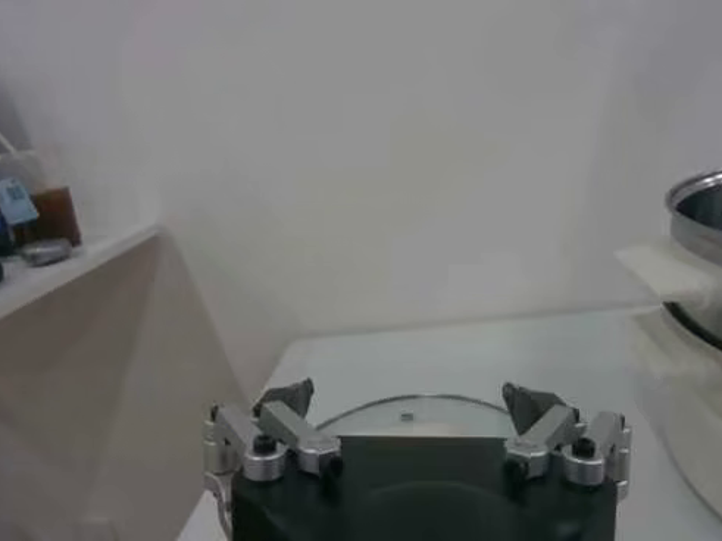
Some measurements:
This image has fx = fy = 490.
Which lies at the greater depth: the spot at pixel (669,407) or the spot at pixel (453,202)?
the spot at pixel (453,202)
Of the two, the spot at pixel (371,41) and the spot at pixel (265,222), which one is farther back?
the spot at pixel (265,222)
Please report the distance between the lens and the spot at pixel (577,337). Give it in mm. A rough figure will do. Write numbers in words.
five hundred eighty-eight millimetres
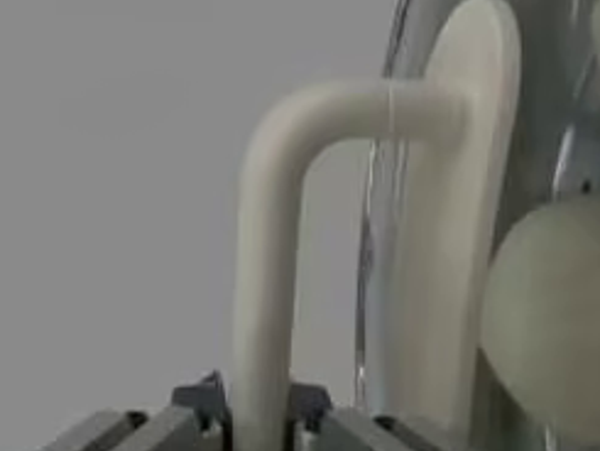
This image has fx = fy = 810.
Please report the distance between the lens and the spot at pixel (204,118). Give it in mm. A rough figure will do. Write numbers in words.
four hundred sixty-eight millimetres
